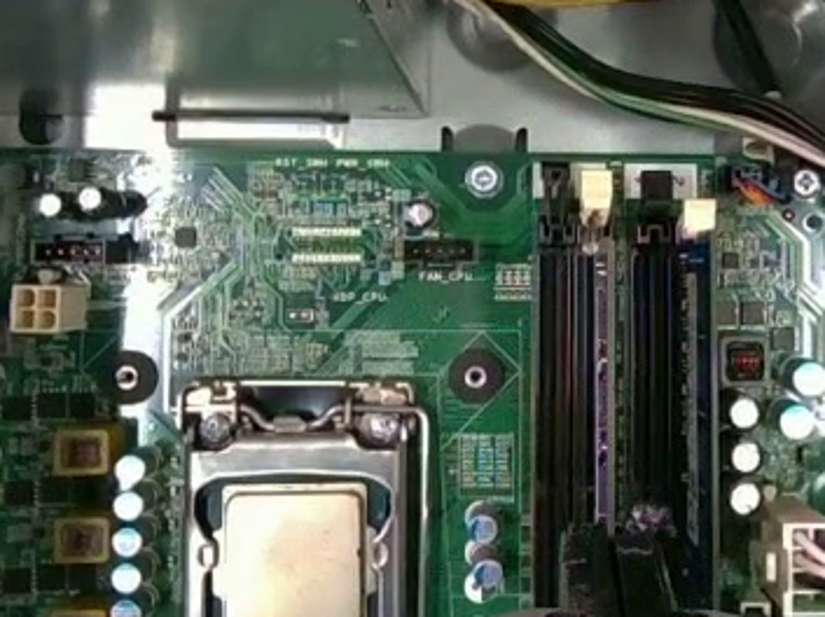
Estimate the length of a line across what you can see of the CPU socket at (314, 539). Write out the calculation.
Physical span ≈ 5.0 cm
Endpoints: (185, 539), (426, 539)
Span in pixels = 426 - 185 = 241 px
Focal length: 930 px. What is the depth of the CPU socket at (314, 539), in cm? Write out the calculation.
Distance = focal length · physical span / span in pixels = 930 · 5.0 / 241 = 19.3 cm
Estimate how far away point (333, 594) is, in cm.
19.4
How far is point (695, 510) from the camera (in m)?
0.193
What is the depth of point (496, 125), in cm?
21.8
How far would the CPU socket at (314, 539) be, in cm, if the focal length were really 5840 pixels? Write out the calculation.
Distance = focal length · physical span / span in pixels = 5840 · 5.0 / 241 = 121.2 cm
